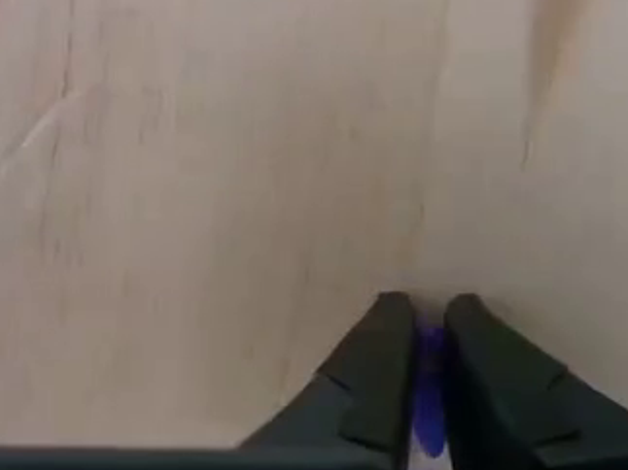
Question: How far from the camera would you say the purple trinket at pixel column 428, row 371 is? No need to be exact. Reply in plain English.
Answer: The depth of the purple trinket at pixel column 428, row 371 is 4 inches.

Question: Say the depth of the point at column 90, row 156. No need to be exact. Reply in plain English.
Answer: By my estimate, the point at column 90, row 156 is 4 inches from the camera.

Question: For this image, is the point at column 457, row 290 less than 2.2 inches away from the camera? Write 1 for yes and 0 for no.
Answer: 0

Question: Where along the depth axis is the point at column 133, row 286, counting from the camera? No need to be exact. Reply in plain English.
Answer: The point at column 133, row 286 lies at roughly 4 inches from the camera.

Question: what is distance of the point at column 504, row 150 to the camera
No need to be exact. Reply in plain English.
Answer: The distance from the camera to the point at column 504, row 150 comes out to 4 inches.

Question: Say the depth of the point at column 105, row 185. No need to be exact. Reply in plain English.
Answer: The estimated depth of the point at column 105, row 185 from the camera is 4 inches.

